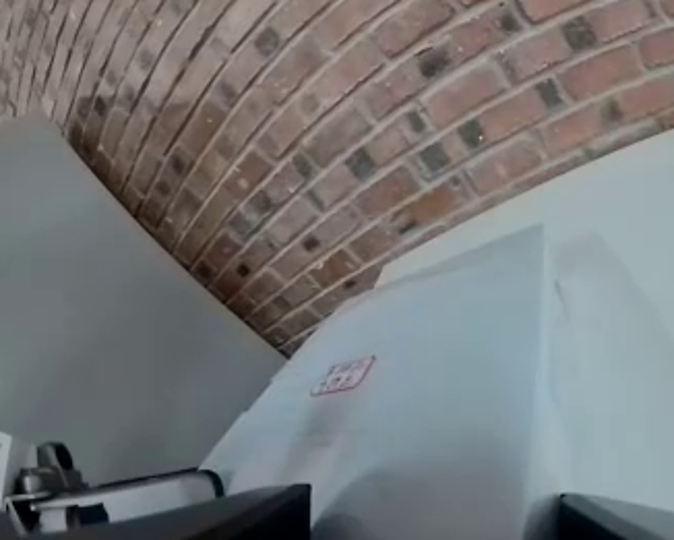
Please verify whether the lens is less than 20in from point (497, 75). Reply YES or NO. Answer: YES
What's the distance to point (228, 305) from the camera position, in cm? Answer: 80.4cm
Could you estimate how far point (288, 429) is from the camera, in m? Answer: 0.132m
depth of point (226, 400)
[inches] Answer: 22.8in
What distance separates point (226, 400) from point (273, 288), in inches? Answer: 10.0in
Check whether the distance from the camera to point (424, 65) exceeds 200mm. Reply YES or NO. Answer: YES
